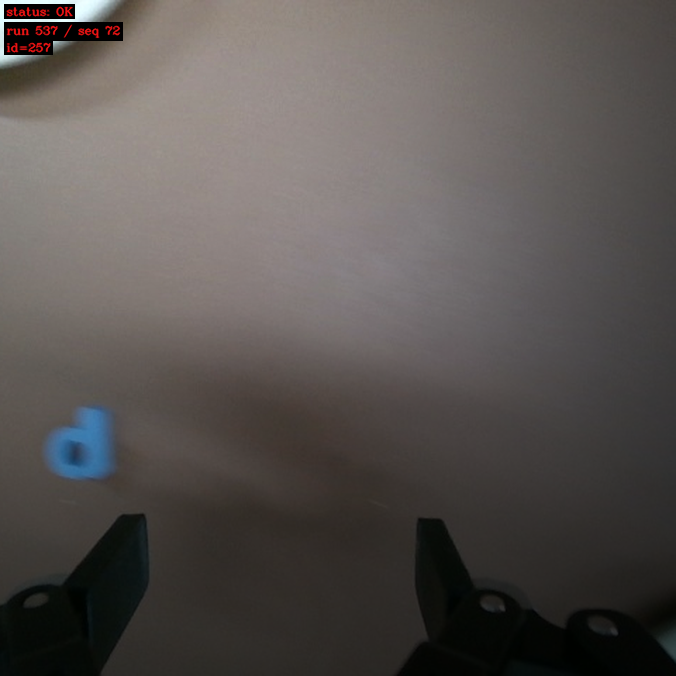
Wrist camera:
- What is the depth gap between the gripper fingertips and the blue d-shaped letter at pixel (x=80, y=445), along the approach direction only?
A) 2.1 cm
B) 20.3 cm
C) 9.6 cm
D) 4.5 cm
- C
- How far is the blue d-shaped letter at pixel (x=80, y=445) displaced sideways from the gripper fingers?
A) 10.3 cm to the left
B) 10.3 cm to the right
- A
